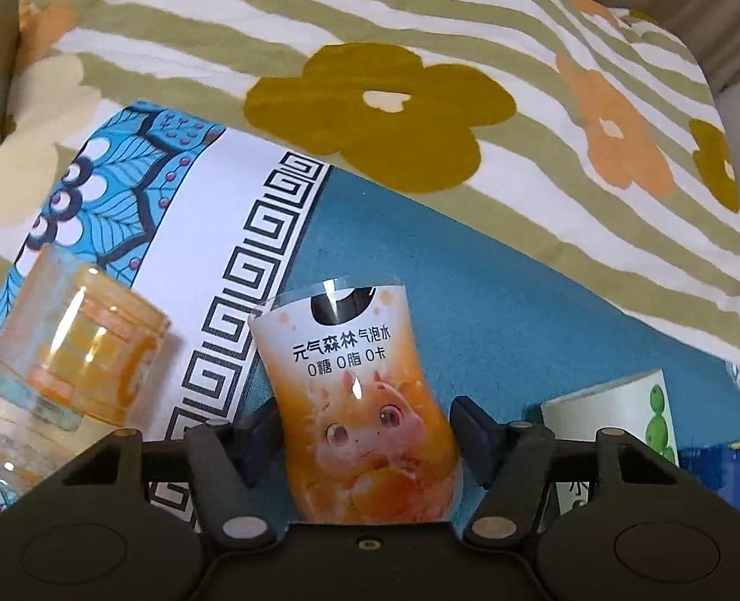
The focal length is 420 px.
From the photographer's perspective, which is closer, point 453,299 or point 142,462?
point 142,462

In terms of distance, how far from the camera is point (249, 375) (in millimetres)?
167

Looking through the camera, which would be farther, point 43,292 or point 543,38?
point 543,38

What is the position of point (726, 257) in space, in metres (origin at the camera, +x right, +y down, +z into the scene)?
(0.636, -0.082, 0.551)

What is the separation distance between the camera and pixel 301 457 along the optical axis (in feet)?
0.393

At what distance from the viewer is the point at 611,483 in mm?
69

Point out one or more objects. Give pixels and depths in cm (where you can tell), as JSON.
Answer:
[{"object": "amber see-through cup", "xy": [68, 354]}, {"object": "orange-label cup", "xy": [362, 405], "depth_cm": 11.7}, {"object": "big striped quilt", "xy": [435, 32], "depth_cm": 51.5}]

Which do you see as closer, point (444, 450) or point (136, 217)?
point (444, 450)

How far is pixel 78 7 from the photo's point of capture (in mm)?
416

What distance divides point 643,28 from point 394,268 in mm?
1173

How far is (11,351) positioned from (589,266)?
1.639ft

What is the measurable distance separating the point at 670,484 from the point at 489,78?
0.526 meters

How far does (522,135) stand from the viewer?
0.449m

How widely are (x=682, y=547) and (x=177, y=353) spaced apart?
175 millimetres

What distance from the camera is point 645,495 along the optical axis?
60 mm

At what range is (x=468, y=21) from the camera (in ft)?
1.739

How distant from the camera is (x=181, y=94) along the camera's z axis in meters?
0.403

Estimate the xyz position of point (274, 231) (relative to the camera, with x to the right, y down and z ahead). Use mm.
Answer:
(-44, -32, 188)
